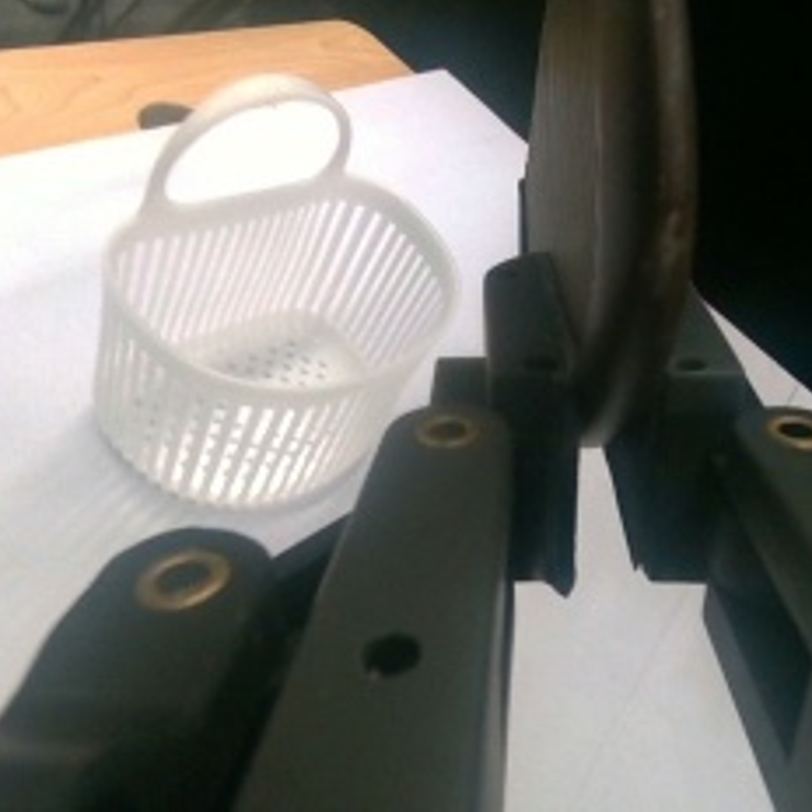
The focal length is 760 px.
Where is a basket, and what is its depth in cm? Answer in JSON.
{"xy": [278, 292], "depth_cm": 35.9}
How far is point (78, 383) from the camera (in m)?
0.311
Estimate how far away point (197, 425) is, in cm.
25.8
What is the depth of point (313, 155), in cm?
47.9
